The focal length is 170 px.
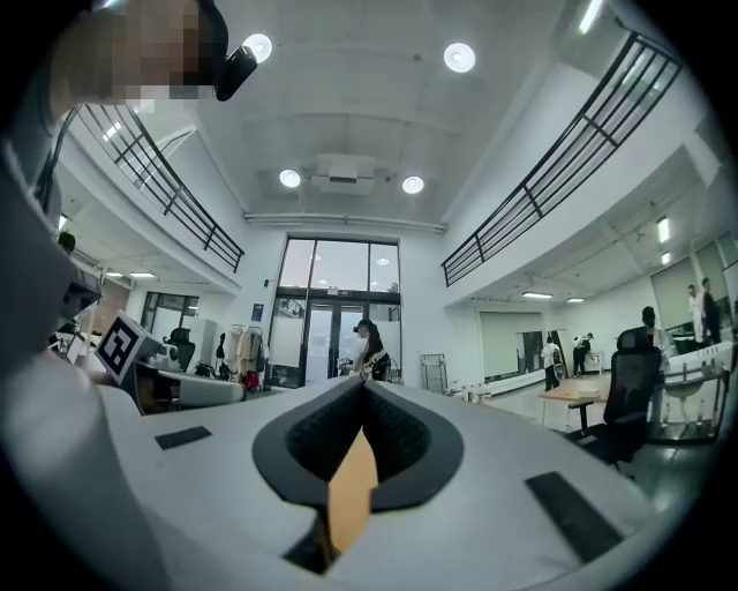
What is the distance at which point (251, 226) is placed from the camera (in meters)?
4.694

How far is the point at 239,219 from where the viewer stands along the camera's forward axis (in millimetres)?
4132

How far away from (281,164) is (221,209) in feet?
6.548

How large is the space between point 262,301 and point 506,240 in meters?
5.518

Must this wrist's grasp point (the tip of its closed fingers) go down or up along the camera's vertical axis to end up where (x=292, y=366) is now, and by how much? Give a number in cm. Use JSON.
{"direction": "down", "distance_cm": 173.6}

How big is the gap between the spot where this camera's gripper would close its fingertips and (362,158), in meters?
4.461

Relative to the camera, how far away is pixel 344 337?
169.21 inches

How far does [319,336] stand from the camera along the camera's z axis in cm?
427.1

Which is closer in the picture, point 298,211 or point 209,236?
point 209,236

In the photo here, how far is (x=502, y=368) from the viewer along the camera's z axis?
4222mm

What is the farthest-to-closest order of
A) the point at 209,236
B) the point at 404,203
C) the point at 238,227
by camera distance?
1. the point at 404,203
2. the point at 238,227
3. the point at 209,236

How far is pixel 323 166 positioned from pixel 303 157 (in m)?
0.934

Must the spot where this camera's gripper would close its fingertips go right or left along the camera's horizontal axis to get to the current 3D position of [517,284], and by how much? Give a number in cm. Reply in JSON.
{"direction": "right", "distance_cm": 354.7}

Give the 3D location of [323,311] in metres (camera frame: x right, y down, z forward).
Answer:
(-1.046, 0.428, 4.460)

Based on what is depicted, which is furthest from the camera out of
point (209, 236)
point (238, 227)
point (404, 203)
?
point (404, 203)

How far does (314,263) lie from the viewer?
482.2 cm

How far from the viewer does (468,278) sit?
343.1cm

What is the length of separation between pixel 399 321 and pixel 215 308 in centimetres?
502.7

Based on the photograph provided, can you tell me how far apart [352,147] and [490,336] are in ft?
21.207

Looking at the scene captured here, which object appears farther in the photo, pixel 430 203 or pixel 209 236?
pixel 430 203

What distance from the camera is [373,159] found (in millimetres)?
3362

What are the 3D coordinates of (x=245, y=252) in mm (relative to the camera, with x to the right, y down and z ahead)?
(-3445, -1232, 4444)

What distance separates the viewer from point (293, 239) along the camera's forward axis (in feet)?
16.465

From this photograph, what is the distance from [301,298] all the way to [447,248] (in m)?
4.325

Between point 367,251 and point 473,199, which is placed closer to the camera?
point 473,199

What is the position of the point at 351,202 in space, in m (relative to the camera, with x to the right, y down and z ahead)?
(-0.383, -2.806, 4.962)

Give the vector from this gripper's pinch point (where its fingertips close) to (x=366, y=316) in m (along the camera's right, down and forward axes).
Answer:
(0.069, 0.526, 4.398)
